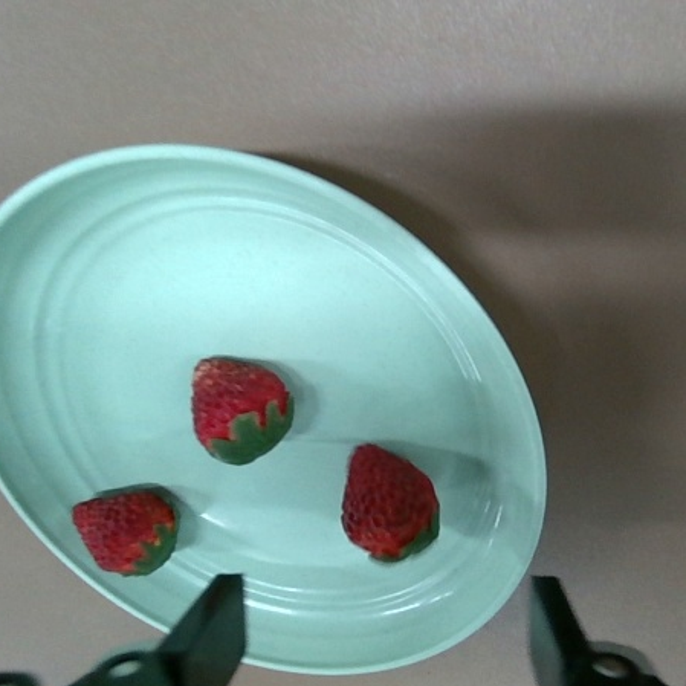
Would the jaws have to travel up or down in the wrist-cam image to be aimed directly at the pale mint-green plate at (161, 246)?
Answer:
up
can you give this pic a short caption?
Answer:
strawberries on a mint-green plate
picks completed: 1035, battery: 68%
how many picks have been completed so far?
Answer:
1035 picks have been completed.
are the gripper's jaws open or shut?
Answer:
open
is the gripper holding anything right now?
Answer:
no, there's nothing between its fingers.
